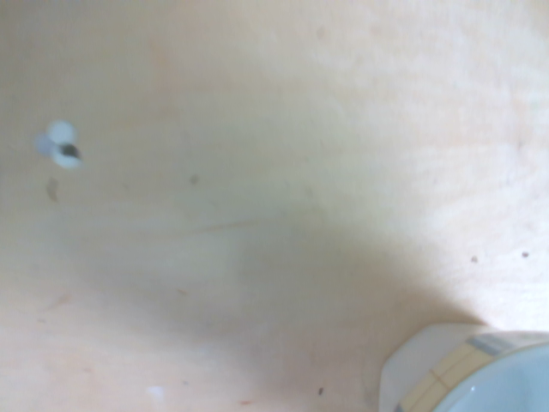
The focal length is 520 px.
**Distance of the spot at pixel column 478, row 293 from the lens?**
It's 5.7 inches away.

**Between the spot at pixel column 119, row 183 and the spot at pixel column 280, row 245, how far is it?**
I'd say 1.8 inches.

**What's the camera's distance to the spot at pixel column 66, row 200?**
About 5.3 inches from the camera.

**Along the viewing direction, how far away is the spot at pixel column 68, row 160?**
That's 5.3 inches.

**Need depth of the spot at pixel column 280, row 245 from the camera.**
5.5 inches or so.

